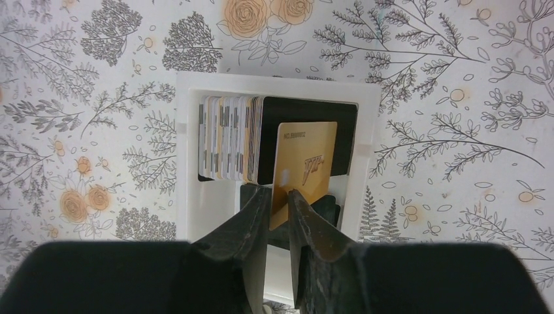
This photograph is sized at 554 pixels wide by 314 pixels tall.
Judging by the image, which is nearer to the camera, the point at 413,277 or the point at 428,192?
the point at 413,277

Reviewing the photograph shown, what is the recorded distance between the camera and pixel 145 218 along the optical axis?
0.979 feet

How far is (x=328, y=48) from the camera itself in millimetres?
220

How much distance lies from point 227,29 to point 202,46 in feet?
0.090

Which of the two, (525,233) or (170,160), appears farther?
(170,160)

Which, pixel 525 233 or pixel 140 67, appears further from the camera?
pixel 140 67

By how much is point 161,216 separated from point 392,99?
246 millimetres

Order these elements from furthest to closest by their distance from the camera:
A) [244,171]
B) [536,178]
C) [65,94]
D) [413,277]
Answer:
[65,94] > [536,178] > [244,171] > [413,277]

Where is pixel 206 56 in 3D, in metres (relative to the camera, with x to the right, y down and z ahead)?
(-0.065, -0.091, 0.247)

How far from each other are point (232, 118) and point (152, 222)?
187 mm

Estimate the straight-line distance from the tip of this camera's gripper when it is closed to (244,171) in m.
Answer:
0.039

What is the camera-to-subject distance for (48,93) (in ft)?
0.987

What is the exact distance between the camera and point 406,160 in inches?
8.69

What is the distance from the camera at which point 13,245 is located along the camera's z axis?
14.33 inches

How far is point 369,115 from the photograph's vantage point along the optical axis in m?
0.150

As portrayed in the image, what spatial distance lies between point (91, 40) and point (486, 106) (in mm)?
350

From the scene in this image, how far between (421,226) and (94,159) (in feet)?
1.074

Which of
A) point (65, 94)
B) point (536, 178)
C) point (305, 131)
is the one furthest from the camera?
point (65, 94)

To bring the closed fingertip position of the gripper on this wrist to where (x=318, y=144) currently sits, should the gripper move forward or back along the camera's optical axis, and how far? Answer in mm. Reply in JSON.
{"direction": "forward", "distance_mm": 24}

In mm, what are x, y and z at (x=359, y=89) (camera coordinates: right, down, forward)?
(42, -37, 147)

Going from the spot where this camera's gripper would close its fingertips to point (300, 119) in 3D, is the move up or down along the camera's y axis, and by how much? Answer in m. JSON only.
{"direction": "up", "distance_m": 0.044}

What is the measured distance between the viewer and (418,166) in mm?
219

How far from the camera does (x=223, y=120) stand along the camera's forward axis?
175mm

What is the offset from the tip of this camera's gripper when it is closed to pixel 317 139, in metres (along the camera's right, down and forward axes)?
(0.023, -0.031, 0.022)

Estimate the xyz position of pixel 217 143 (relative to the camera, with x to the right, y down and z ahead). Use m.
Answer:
(-0.039, -0.011, 0.180)

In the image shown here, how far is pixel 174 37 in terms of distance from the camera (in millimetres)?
251

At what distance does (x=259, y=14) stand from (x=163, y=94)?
0.114 m
